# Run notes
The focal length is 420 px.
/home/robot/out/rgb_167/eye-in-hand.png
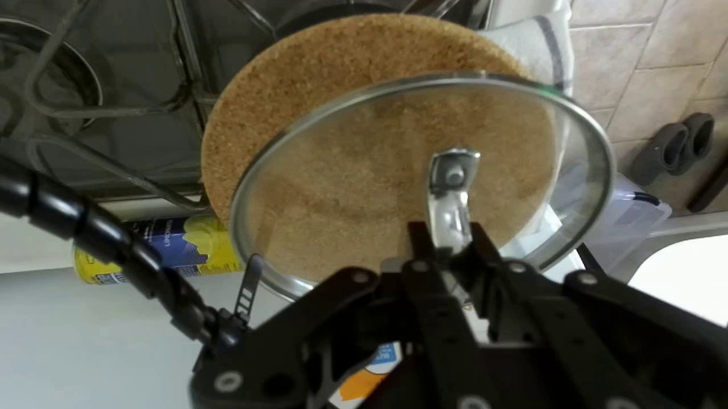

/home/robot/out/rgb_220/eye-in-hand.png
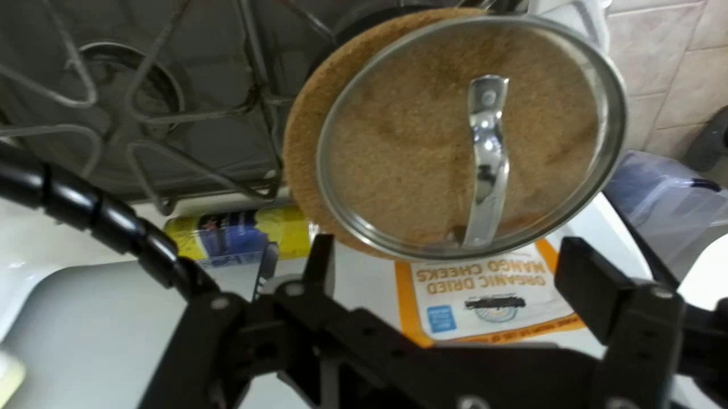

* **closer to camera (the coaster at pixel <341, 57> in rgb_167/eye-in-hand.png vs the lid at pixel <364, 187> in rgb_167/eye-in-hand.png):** the coaster
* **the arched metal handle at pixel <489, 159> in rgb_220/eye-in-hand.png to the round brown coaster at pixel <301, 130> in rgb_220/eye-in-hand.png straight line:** 99 mm
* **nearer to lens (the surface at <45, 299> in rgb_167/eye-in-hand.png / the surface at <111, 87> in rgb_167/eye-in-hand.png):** the surface at <111, 87> in rgb_167/eye-in-hand.png
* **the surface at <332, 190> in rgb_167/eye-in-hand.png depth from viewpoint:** 192 mm
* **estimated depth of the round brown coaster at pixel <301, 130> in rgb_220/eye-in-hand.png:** 219 mm
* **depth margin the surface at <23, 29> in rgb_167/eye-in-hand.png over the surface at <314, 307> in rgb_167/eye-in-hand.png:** 165 mm
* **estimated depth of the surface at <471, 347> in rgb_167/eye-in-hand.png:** 85 mm
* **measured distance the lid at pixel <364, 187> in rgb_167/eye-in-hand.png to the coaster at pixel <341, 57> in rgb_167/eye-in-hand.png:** 58 mm
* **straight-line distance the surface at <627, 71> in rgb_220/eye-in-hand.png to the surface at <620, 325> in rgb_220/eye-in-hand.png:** 1508 mm
